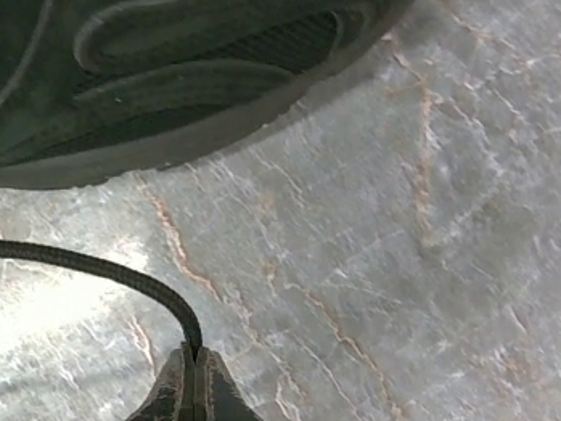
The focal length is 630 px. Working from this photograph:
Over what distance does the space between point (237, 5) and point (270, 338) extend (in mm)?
110

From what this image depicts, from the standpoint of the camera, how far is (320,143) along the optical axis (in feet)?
0.653

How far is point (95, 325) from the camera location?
0.657ft

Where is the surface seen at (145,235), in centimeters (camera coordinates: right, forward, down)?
(-4.3, 19.8, 0.8)

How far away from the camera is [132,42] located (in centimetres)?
13.2

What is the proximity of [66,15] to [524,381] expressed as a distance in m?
0.185

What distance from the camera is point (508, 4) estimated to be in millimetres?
198

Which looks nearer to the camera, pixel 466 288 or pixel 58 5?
pixel 58 5

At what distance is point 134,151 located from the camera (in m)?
0.164

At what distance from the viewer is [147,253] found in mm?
198

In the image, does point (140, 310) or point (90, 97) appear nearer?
point (90, 97)

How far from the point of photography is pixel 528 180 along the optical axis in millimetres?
207

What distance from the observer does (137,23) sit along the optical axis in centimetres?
12.9

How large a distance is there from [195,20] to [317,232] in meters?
0.088

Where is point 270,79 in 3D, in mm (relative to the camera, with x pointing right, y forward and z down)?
(-3, 161, -32)

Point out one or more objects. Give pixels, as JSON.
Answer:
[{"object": "thin black lace", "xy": [15, 246]}]

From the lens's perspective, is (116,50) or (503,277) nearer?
(116,50)

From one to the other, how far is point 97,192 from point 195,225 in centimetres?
3.3
